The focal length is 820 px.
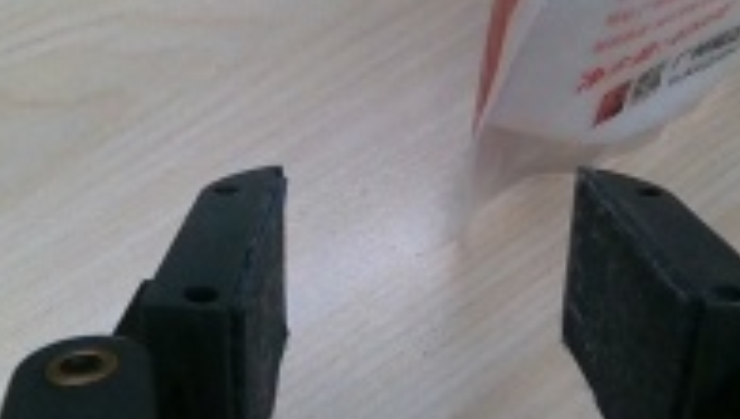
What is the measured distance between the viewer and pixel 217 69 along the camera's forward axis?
0.184m

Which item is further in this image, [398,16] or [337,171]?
[398,16]

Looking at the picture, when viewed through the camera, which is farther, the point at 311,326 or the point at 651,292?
the point at 311,326

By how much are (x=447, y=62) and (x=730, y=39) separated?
0.198 ft

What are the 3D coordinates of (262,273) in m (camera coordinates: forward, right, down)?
(0.092, -0.012, 0.007)

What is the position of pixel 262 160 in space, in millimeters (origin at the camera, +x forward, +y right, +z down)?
(171, -22, -10)

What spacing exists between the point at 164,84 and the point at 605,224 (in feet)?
0.374

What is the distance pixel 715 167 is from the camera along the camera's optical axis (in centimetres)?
17.6

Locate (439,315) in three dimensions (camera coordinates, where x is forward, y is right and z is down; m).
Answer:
(0.152, 0.013, 0.020)

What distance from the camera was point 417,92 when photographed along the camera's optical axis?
184 millimetres

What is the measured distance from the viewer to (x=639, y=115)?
0.165 m

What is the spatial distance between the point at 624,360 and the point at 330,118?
10.0cm

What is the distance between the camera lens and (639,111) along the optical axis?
0.163 metres

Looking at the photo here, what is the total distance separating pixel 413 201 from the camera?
6.56 inches

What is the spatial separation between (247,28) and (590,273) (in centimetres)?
11.6

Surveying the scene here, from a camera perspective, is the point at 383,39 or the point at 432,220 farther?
the point at 383,39

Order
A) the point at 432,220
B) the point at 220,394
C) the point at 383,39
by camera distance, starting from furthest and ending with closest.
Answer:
the point at 383,39 → the point at 432,220 → the point at 220,394

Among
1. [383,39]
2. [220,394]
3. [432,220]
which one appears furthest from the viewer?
[383,39]

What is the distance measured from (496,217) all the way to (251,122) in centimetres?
5.6

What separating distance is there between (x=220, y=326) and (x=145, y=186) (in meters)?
0.094

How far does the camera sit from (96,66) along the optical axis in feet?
0.601

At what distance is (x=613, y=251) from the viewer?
9.5 cm

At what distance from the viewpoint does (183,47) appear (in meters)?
0.188
